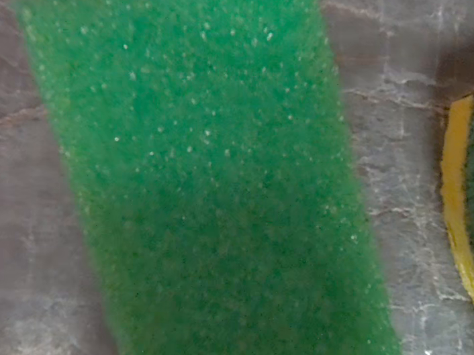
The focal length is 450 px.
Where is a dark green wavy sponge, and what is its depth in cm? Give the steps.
Pixel: (181, 55)
Opposite edges: (88, 246), (352, 169)
Apparent size = sqrt((352 - 88)^2 + (246 - 169)^2) = 275 px
Actual size ≈ 6.5 cm
Distance = focal length * actual size / apparent size = 450 * 6.5 / 275 = 10.6 cm
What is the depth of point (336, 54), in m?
0.128
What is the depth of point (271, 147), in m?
0.107
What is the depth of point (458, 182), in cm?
12.2
